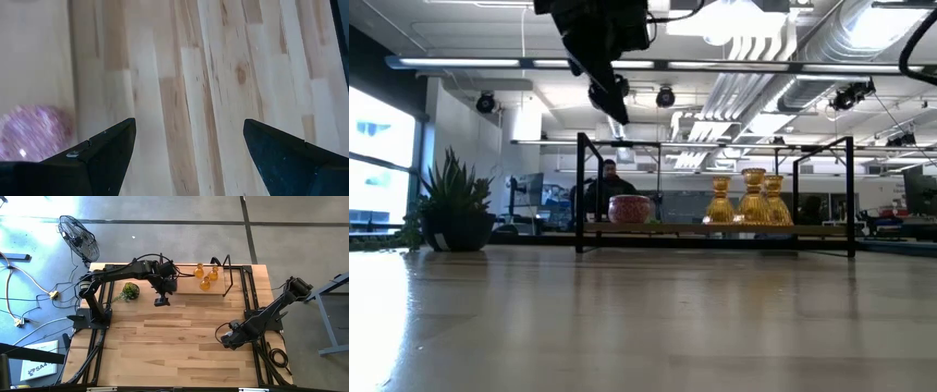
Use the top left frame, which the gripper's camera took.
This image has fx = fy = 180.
Operator: My hand camera: how far up or down to the pink holder located at (34,132) from my aim?
Robot: A correction of 0.035 meters down.
Operator: Do we move right or left to line up with the pink holder located at (34,132)?
Robot: It's left for the pink holder located at (34,132).
Operator: Still short of the pink holder located at (34,132) after the jaws advance 0.1 meters straight ahead? Return a boolean.
Robot: false
